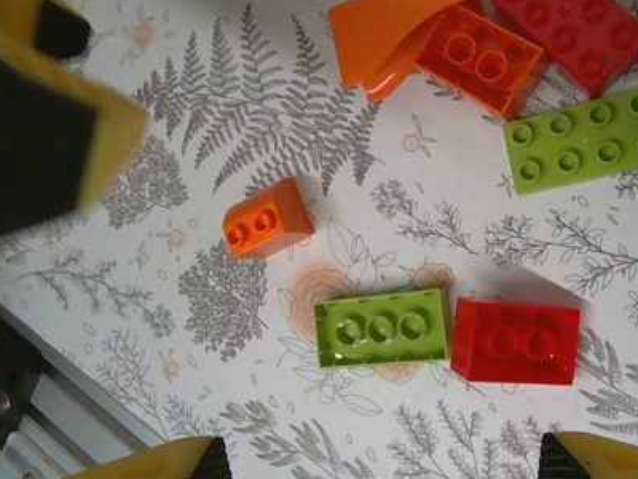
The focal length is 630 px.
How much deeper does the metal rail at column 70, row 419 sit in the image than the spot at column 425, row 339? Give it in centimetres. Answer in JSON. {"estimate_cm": 11.0}
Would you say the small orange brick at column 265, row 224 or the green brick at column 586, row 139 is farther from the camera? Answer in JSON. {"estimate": "small orange brick"}
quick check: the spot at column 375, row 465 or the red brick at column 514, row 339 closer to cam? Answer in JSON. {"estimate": "red brick at column 514, row 339"}
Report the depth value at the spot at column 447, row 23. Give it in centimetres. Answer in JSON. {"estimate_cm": 26.0}
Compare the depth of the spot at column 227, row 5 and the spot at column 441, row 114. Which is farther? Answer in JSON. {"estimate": "spot at column 227, row 5"}
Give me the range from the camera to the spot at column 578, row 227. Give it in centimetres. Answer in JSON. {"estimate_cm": 25.5}
